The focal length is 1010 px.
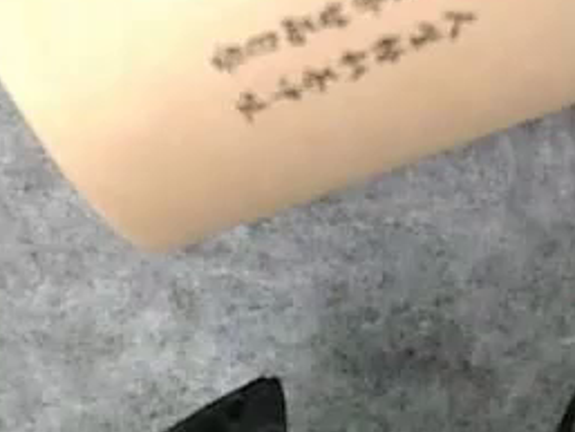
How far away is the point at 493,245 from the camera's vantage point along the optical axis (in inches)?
5.53

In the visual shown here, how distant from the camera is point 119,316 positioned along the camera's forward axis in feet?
0.47

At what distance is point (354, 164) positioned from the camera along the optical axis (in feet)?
0.34

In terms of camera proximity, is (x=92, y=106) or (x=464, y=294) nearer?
(x=92, y=106)

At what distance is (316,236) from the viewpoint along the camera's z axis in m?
0.14

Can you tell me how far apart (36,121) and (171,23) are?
0.051 feet

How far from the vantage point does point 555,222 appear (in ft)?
0.46

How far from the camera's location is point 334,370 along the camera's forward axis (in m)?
0.14

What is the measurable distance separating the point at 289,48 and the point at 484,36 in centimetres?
1.8

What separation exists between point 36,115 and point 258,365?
5.9cm

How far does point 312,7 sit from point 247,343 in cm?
6.3

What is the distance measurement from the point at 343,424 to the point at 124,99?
2.52 inches

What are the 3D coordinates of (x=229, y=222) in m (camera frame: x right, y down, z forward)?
(-0.006, 0.001, 0.110)

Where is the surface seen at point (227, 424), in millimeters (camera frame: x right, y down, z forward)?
(-7, 24, 116)

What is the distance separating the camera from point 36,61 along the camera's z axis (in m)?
0.09

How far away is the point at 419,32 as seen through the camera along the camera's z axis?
0.09m

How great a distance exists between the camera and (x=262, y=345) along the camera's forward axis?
140 mm

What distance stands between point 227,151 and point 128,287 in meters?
0.05

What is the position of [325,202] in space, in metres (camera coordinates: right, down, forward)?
(0.005, -0.002, 0.143)

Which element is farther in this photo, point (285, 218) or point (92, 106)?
point (285, 218)
